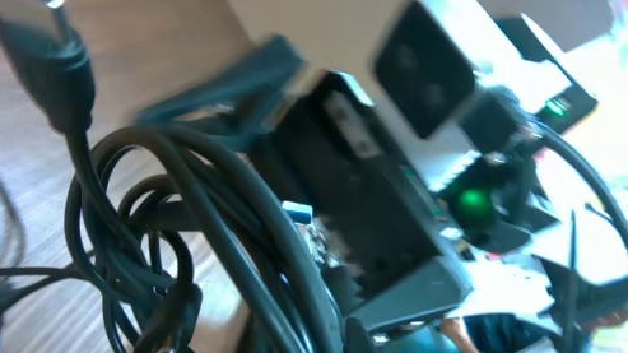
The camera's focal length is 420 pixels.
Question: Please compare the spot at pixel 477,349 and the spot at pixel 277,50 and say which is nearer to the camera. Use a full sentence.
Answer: Of the spot at pixel 477,349 and the spot at pixel 277,50, nearest the camera position is the spot at pixel 277,50.

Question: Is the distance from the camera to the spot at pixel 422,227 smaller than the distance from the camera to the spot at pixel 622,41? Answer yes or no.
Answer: yes

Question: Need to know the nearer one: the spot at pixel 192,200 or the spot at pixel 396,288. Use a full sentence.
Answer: The nearer to the camera, of the spot at pixel 192,200 and the spot at pixel 396,288, is the spot at pixel 192,200.

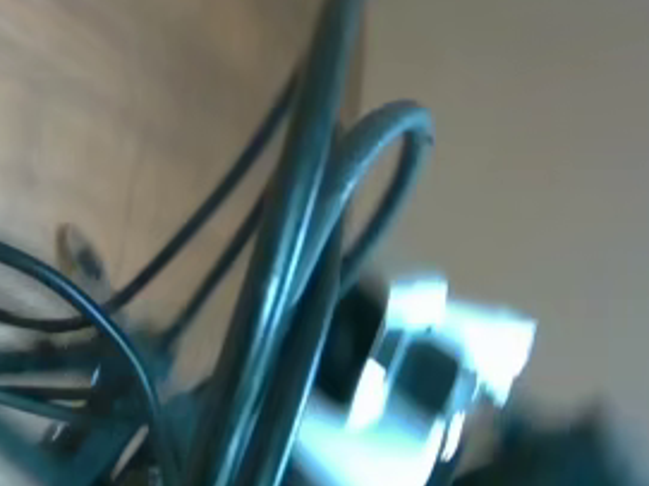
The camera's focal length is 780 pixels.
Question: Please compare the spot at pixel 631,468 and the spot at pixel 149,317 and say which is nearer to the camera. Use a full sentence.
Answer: Of the spot at pixel 631,468 and the spot at pixel 149,317, nearest the camera position is the spot at pixel 631,468.

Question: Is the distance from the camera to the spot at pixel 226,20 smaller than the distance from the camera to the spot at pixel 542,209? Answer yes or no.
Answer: yes

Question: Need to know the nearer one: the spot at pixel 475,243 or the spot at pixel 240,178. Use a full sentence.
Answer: The nearer to the camera, of the spot at pixel 475,243 and the spot at pixel 240,178, is the spot at pixel 240,178.

